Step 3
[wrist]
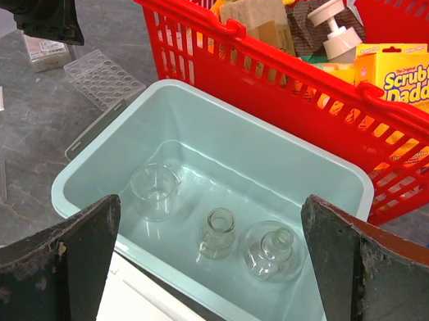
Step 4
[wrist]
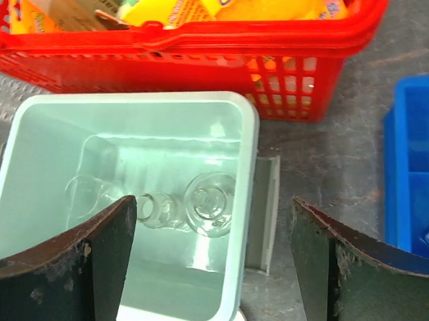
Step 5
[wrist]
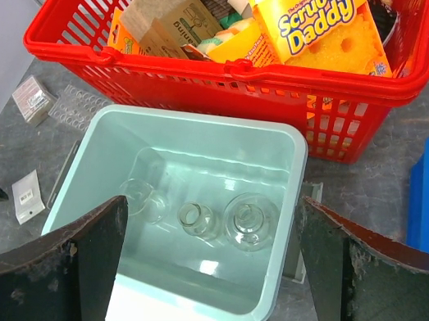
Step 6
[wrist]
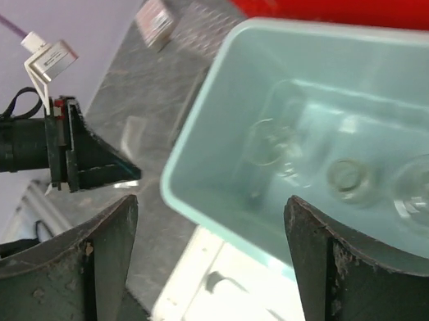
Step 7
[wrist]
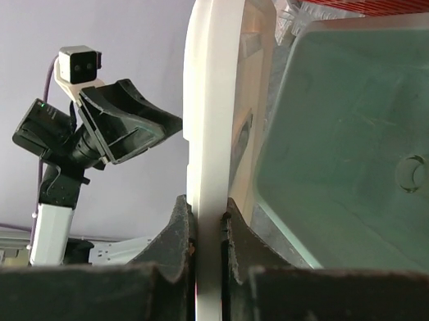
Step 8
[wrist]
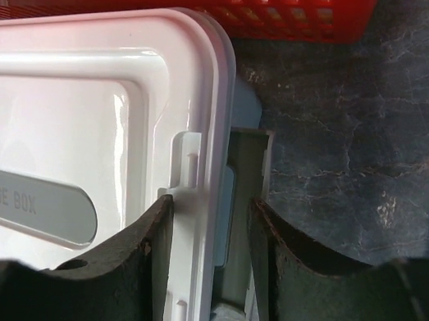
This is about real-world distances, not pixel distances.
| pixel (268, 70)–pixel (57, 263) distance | 22 centimetres |
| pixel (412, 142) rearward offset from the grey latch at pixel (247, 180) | 7 centimetres |
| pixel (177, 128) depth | 14 centimetres |
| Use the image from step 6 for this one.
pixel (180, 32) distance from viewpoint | 61 centimetres |
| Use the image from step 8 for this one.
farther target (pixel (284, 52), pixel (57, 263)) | pixel (284, 52) |
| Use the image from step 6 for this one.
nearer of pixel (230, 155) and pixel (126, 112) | pixel (230, 155) |
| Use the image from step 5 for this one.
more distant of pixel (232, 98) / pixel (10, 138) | pixel (10, 138) |
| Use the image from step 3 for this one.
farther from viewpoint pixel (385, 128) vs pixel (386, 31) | pixel (386, 31) |
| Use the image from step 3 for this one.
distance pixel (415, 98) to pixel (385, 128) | 9 centimetres |
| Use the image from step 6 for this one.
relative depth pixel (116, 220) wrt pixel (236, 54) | -23 centimetres |
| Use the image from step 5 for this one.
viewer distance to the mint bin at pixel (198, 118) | 39 centimetres |
